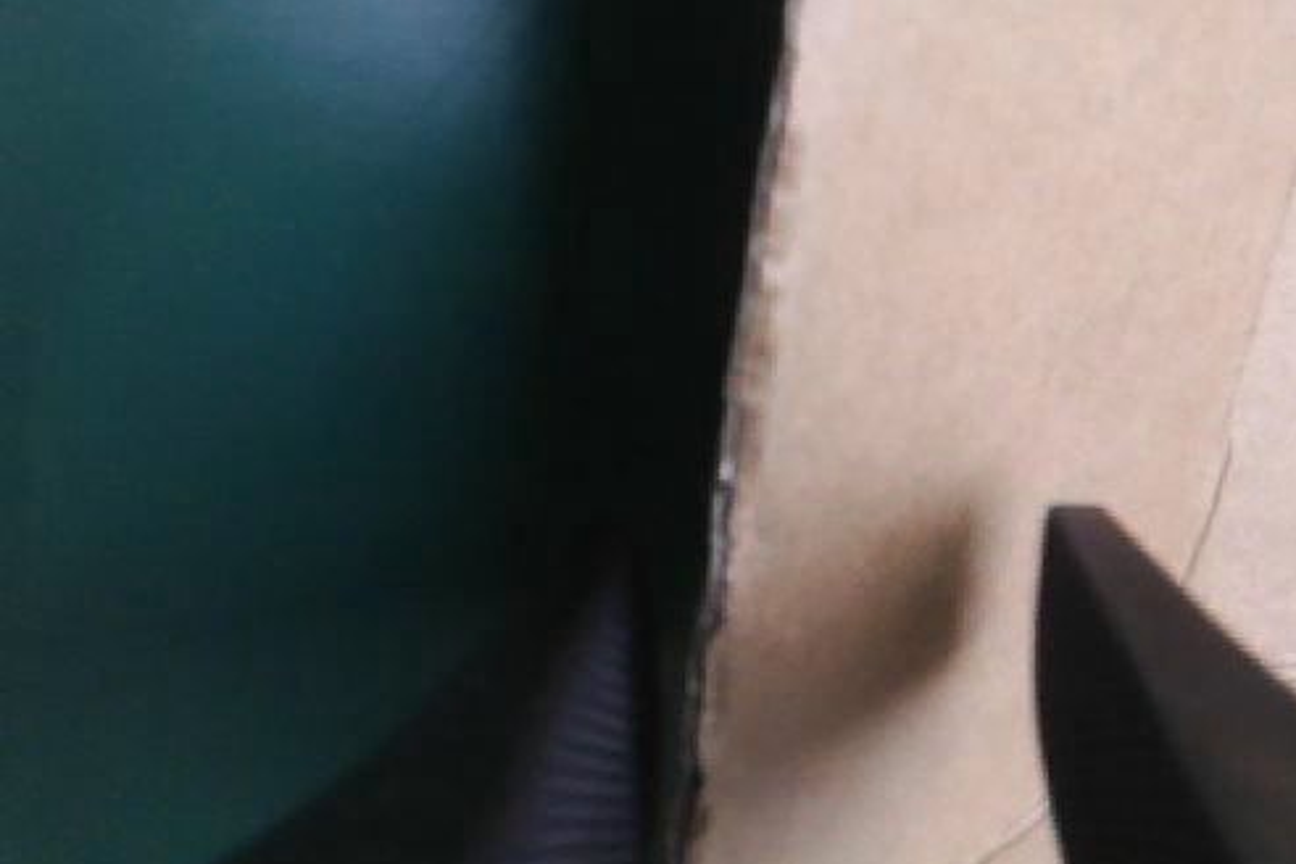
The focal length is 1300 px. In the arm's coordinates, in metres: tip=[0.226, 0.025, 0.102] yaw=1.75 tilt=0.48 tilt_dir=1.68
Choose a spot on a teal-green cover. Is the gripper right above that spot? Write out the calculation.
Teal-green cover: at (264, 230)
Going straight down, the gripper lands at: (727, 474)
Gap right in the picture ≈ -0.040 m
Gap up in the picture ≈ 0.037 m
Picture right, in the arm's axes = (cos(yaw), sin(yaw)) = (cos(1.75), sin(1.75)) = (-0.178, 0.984)
Picture up, in the arm's axes = (-sin(yaw), cos(yaw)) = (-0.984, -0.178)
Move = gap right × picture right + gap up × picture up = -0.040 × (-0.178, 0.984) + 0.037 × (-0.984, -0.178) = (-0.029, -0.046) m
Target = tip + move = (0.226, 0.025) + (-0.029, -0.046) = (0.197, -0.021) m
Length of the move = √((-0.029)² + (-0.046)²) = 0.054 m
Lined up (within 0.02 m)? 0.054 ≥ 0.02, so no
